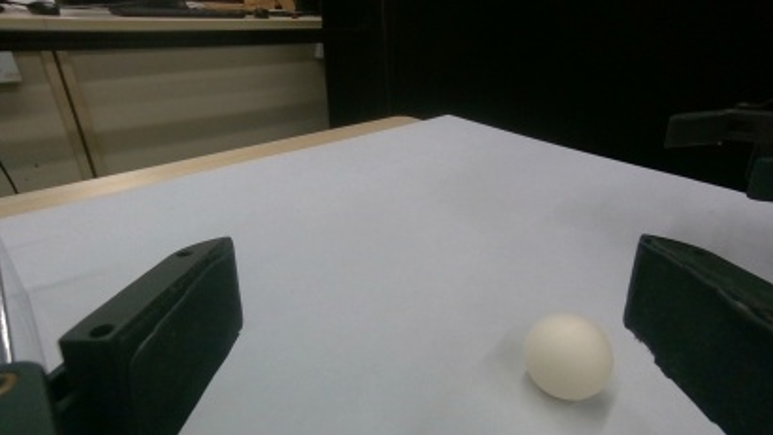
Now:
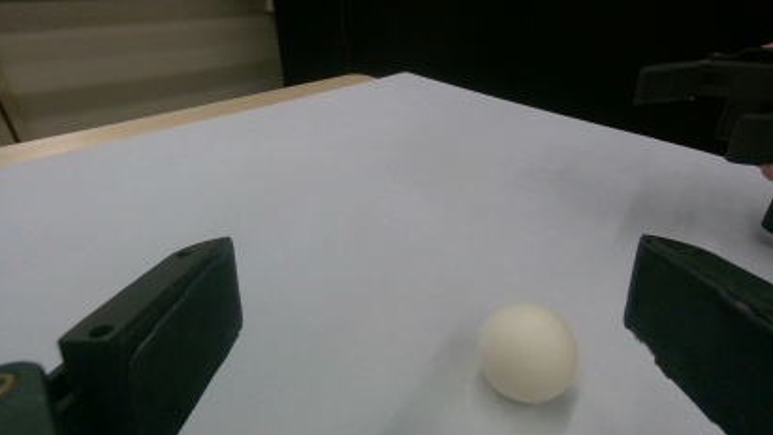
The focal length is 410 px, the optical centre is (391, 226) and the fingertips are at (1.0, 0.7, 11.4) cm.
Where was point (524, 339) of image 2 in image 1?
[565, 342]
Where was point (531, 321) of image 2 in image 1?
[570, 328]
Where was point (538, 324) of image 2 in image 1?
[577, 331]
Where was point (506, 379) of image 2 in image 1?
[549, 378]
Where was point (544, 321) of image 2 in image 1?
[582, 328]
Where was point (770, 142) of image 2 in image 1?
out of view
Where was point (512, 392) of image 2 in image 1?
[555, 391]
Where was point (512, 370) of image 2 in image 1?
[555, 368]
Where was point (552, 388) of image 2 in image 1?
[590, 387]
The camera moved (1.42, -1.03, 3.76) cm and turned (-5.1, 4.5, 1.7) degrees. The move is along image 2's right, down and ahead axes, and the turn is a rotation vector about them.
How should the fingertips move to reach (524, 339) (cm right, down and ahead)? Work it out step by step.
Match in image 1: (565, 342)
Lens distortion: small
Corrected for the turn = (565, 342) rotated by (5.1, -4.5, -1.7) degrees = (528, 296)
Disparity in y = 296 - 339 = -43 px
Pixels from centre = 296 - 226 = 70 px
Depth = (focal length * move down - pixels from centre * move ahead) / disparity = (410 * (-1.03) - 70 * 3.76) / (-43) = (-422.3 - 263.2) / (-43) = -685.5 / (-43) = 15.9 cm
Right of the camera = (x - centre x) * depth / focal length = (524 - 391) * 15.9 / 410 = 5.2 cm
Down from the camera = (y - centre y) * depth / focal length = (339 - 226) * 15.9 / 410 = 4.4 cm
Offset = (right, down, depth) - fingertips = (5.2, 4.4, 15.9) - (1.0, 0.7, 11.4) = (4.2, 3.7, 4.5) cm
If I closed now, would that point be between the fingertips? no
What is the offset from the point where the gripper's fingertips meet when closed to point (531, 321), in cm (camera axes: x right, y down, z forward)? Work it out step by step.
Match in image 1: (570, 328)
Lens distortion: small
Corrected for the turn = (570, 328) rotated by (5.1, -4.5, -1.7) degrees = (532, 283)
Disparity in y = 283 - 321 = -38 px
Pixels from centre = 283 - 226 = 57 px
Depth = (focal length * move down - pixels from centre * move ahead) / disparity = (410 * (-1.03) - 57 * 3.76) / (-38) = (-422.3 - 214.32) / (-38) = -636.62 / (-38) = 16.8 cm
Right of the camera = (x - centre x) * depth / focal length = (531 - 391) * 16.8 / 410 = 5.7 cm
Down from the camera = (y - centre y) * depth / focal length = (321 - 226) * 16.8 / 410 = 3.9 cm
Offset = (right, down, depth) - fingertips = (5.7, 3.9, 16.8) - (1.0, 0.7, 11.4) = (4.7, 3.2, 5.4) cm
If I closed now, would that point be between the fingertips? no
